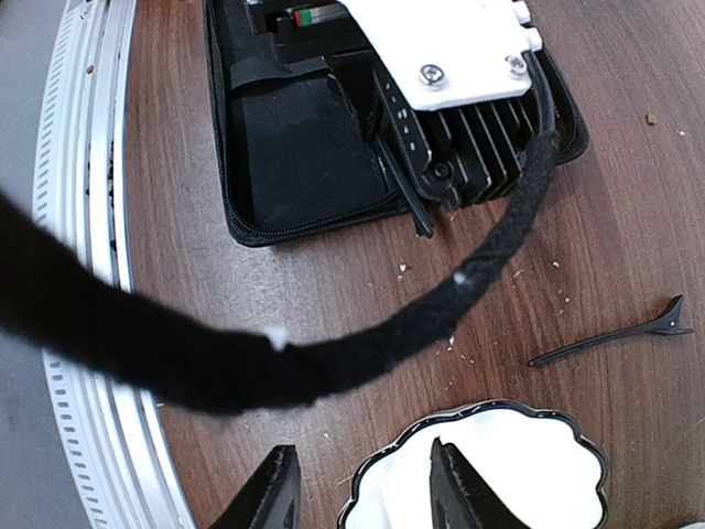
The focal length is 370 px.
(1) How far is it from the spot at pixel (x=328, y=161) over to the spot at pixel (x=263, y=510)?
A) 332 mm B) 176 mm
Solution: B
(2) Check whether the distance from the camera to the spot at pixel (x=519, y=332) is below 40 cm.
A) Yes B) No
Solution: A
